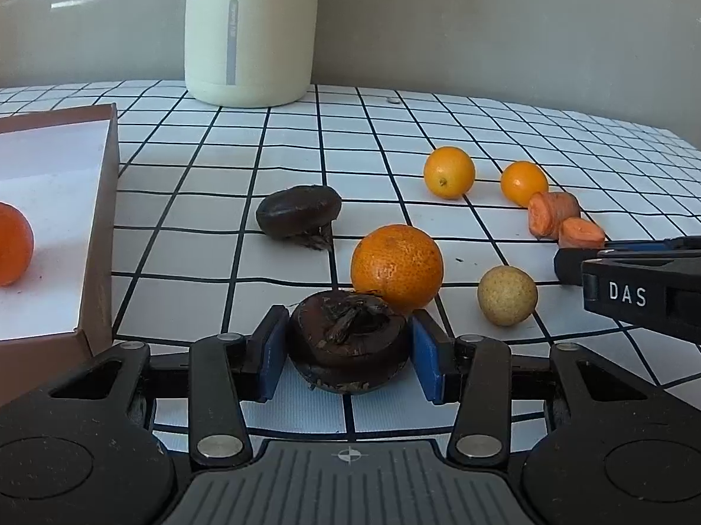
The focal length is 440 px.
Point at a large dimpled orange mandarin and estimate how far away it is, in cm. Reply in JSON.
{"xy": [397, 262], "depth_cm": 17.3}
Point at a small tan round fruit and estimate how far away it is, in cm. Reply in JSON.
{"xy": [505, 291], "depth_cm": 17.7}
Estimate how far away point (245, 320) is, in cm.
17.6
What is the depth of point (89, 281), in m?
0.124
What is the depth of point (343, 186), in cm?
28.8
